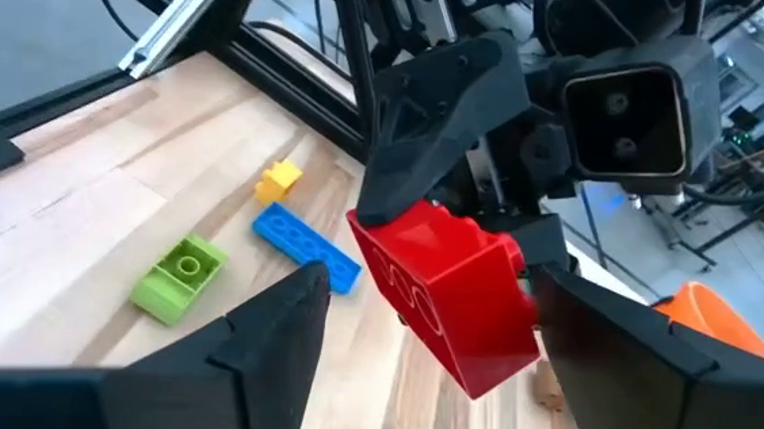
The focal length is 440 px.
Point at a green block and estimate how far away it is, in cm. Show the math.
Location: (171, 286)
Opposite edges: (149, 313), (207, 242)
Apparent size = sqrt((207 - 149)**2 + (313 - 242)**2) = 92 px
Physical size ~ 5.6 cm
Distance from the camera = focal length * physical size / apparent size = 440 * 5.6 / 92 = 26.8 cm
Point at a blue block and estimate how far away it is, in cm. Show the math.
Location: (277, 225)
Opposite edges: (261, 213), (354, 283)
Apparent size = sqrt((354 - 261)**2 + (283 - 213)**2) = 116 px
Physical size ~ 9.7 cm
Distance from the camera = focal length * physical size / apparent size = 440 * 9.7 / 116 = 36.8 cm
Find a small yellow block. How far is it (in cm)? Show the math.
Location: (279, 176)
Opposite edges: (258, 199), (293, 164)
Apparent size = sqrt((293 - 258)**2 + (199 - 164)**2) = 49 px
Physical size ~ 4.4 cm
Distance from the camera = focal length * physical size / apparent size = 440 * 4.4 / 49 = 39.5 cm
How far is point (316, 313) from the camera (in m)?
0.09
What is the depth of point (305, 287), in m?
0.09
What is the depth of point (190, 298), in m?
0.27
